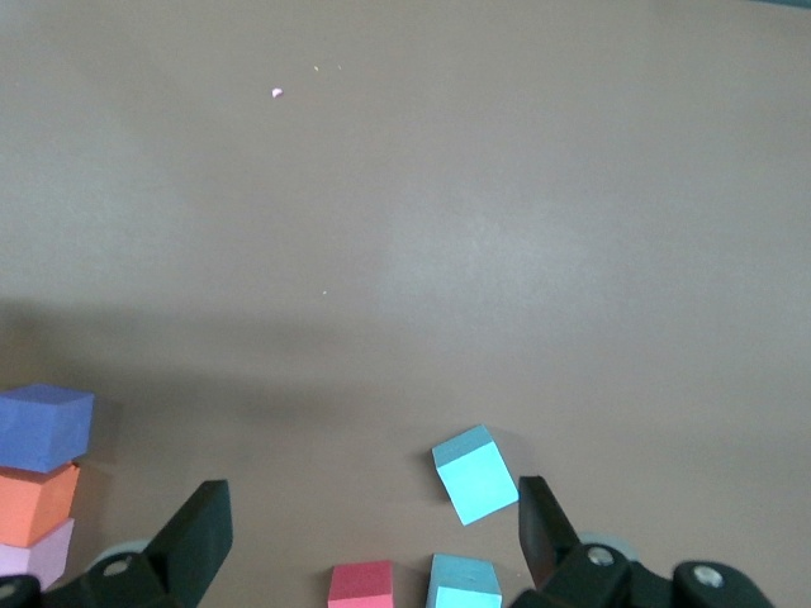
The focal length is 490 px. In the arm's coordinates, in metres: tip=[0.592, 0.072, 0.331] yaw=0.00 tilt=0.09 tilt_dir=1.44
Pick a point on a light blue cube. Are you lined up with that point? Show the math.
Light blue cube: at (469, 461)
Where the gripper would land: (391, 356)
Gap right in the picture ≈ 0.071 m
Gap up in the picture ≈ -0.091 m
Picture right, in the arm's axes = (cos(yaw), sin(yaw)) = (cos(0.00), sin(0.00)) = (1.000, 0.000)
Picture up, in the arm's axes = (-sin(yaw), cos(yaw)) = (0.000, 1.000)
Move = gap right × picture right + gap up × picture up = 0.071 × (1.000, 0.000) + (-0.091) × (0.000, 1.000) = (0.071, -0.091) m
New position = tip + move = (0.592, 0.072) + (0.071, -0.091) = (0.663, -0.019) m
Distance to move = √(0.071² + (-0.091)²) = 0.115 m
Lined up (within 0.02 m)? 0.115 ≥ 0.02, so no
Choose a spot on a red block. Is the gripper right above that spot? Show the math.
Red block: at (361, 585)
Where the gripper would land: (391, 356)
Gap right in the picture ≈ -0.032 m
Gap up in the picture ≈ -0.217 m
Picture right, in the arm's axes = (cos(yaw), sin(yaw)) = (cos(0.00), sin(0.00)) = (1.000, 0.000)
Picture up, in the arm's axes = (-sin(yaw), cos(yaw)) = (0.000, 1.000)
Move = gap right × picture right + gap up × picture up = -0.032 × (1.000, 0.000) + (-0.217) × (0.000, 1.000) = (-0.032, -0.217) m
New position = tip + move = (0.592, 0.072) + (-0.032, -0.217) = (0.560, -0.145) m
Distance to move = √((-0.032)² + (-0.217)²) = 0.219 m
Lined up (within 0.02 m)? 0.219 ≥ 0.02, so no
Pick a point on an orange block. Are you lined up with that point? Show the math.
Orange block: at (34, 499)
Where the gripper would land: (391, 356)
Gap right in the picture ≈ -0.321 m
Gap up in the picture ≈ -0.116 m
Picture right, in the arm's axes = (cos(yaw), sin(yaw)) = (cos(0.00), sin(0.00)) = (1.000, 0.000)
Picture up, in the arm's axes = (-sin(yaw), cos(yaw)) = (0.000, 1.000)
Move = gap right × picture right + gap up × picture up = -0.321 × (1.000, 0.000) + (-0.116) × (0.000, 1.000) = (-0.321, -0.116) m
New position = tip + move = (0.592, 0.072) + (-0.321, -0.116) = (0.271, -0.044) m
Distance to move = √((-0.321)² + (-0.116)²) = 0.341 m
Lined up (within 0.02 m)? 0.341 ≥ 0.02, so no
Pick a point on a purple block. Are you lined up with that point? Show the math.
Purple block: at (43, 417)
Where the gripper would land: (391, 356)
Gap right in the picture ≈ -0.309 m
Gap up in the picture ≈ -0.041 m
Picture right, in the arm's axes = (cos(yaw), sin(yaw)) = (cos(0.00), sin(0.00)) = (1.000, 0.000)
Picture up, in the arm's axes = (-sin(yaw), cos(yaw)) = (0.000, 1.000)
Move = gap right × picture right + gap up × picture up = -0.309 × (1.000, 0.000) + (-0.041) × (0.000, 1.000) = (-0.309, -0.041) m
New position = tip + move = (0.592, 0.072) + (-0.309, -0.041) = (0.283, 0.031) m
Distance to move = √((-0.309)² + (-0.041)²) = 0.312 m
Lined up (within 0.02 m)? 0.312 ≥ 0.02, so no
